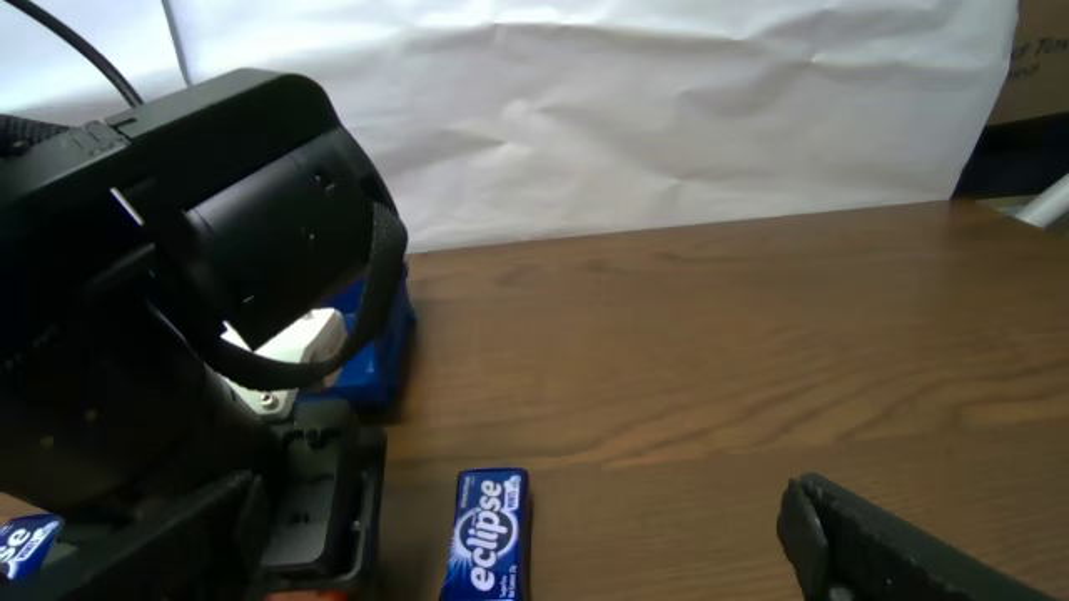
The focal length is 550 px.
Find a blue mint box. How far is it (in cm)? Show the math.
Position in the image: (488, 570)
Endpoints: (453, 533), (530, 535)
Size in pixels = √((530 − 453)² + (535 − 533)²) = 77 px
Real size ≈ 3.7 cm
Distance = focal length × real size / size in pixels = 550 × 3.7 / 77 = 26.4 cm
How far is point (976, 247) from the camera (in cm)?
53.4
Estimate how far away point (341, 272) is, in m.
0.16
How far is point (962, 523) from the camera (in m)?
0.28
